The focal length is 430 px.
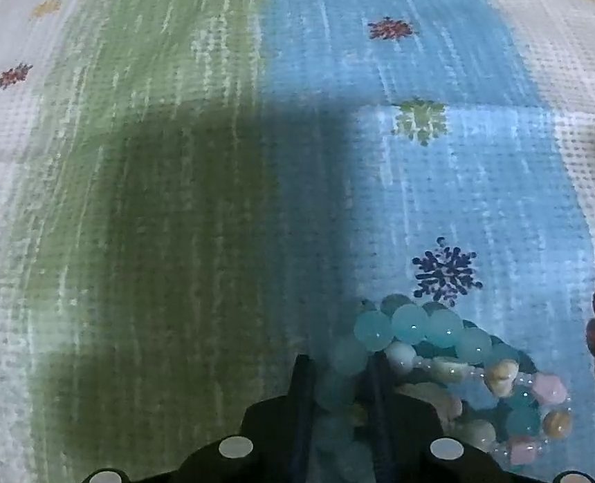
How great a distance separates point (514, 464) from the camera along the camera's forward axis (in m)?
0.102

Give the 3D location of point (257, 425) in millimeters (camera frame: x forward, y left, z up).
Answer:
(86, 9, -39)

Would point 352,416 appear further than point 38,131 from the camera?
No

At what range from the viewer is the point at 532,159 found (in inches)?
5.58

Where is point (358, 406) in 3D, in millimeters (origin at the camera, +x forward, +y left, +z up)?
(111, -16, -46)

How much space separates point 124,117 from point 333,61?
87 millimetres

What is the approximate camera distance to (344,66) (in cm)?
16.1

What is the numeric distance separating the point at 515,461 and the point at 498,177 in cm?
9.7

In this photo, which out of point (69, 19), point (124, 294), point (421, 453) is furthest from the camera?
point (69, 19)

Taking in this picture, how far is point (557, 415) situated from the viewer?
0.104 meters

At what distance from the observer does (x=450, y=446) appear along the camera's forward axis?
7.3 cm

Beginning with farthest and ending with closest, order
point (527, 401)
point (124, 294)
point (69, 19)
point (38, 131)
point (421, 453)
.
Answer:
point (69, 19) → point (38, 131) → point (124, 294) → point (527, 401) → point (421, 453)

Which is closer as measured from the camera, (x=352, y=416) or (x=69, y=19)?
(x=352, y=416)

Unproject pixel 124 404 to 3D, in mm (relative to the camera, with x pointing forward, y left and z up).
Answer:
(114, 53, -48)

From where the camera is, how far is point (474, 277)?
127 millimetres

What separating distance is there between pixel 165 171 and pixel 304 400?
0.093m

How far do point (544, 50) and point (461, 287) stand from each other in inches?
5.16

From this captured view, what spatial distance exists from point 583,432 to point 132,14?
0.261m

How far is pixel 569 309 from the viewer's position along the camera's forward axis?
12.1cm

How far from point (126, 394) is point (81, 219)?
0.063 metres

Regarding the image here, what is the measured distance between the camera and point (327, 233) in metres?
0.135

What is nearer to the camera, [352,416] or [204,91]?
[352,416]

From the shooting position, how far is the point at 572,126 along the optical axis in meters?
0.146
